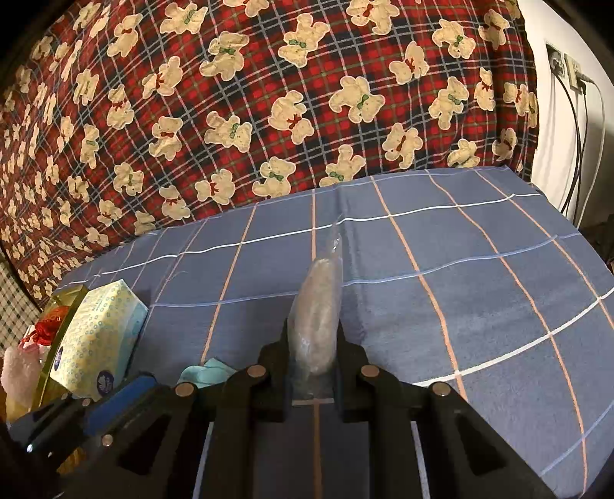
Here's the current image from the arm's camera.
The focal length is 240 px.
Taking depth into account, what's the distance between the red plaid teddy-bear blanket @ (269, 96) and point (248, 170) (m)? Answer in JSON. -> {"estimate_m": 0.117}
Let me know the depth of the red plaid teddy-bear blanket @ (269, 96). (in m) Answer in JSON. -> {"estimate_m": 0.252}
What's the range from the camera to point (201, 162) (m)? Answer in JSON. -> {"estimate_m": 0.307}
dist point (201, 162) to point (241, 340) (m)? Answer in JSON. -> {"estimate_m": 0.277}
